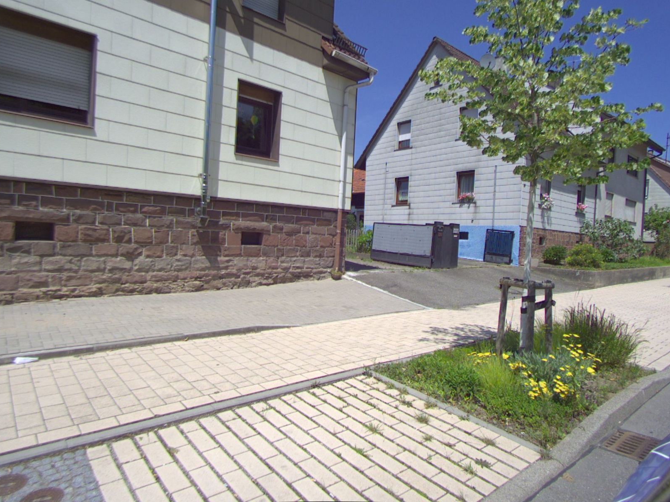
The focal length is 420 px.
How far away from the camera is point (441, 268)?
13156mm

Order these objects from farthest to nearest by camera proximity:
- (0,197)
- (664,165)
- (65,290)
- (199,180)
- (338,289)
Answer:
(664,165) → (338,289) → (199,180) → (65,290) → (0,197)

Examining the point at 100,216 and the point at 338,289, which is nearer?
the point at 100,216

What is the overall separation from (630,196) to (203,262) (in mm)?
26193

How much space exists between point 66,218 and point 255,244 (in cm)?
346

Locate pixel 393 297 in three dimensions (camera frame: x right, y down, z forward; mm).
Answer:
(1253, 948, 8868)

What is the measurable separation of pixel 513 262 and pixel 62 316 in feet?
50.8

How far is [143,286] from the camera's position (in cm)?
732

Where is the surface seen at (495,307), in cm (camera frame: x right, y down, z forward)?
(349, 118, 909)

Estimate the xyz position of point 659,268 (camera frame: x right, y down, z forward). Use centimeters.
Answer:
(1501, 79, 1943)

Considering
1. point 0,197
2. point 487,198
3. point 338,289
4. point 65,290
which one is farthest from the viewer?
point 487,198

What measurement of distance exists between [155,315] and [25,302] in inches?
81.3

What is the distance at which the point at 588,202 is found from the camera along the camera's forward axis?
20691 mm

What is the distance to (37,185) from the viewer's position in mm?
6265

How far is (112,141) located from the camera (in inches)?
270

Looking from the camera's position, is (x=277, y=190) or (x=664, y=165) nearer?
(x=277, y=190)

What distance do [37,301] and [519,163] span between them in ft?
22.8

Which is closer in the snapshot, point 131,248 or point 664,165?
point 131,248

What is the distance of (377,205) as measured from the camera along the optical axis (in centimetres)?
2251

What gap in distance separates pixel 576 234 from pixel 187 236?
61.6ft

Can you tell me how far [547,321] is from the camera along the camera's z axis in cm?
770

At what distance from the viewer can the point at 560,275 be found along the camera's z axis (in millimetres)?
15420

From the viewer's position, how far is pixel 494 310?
8692mm
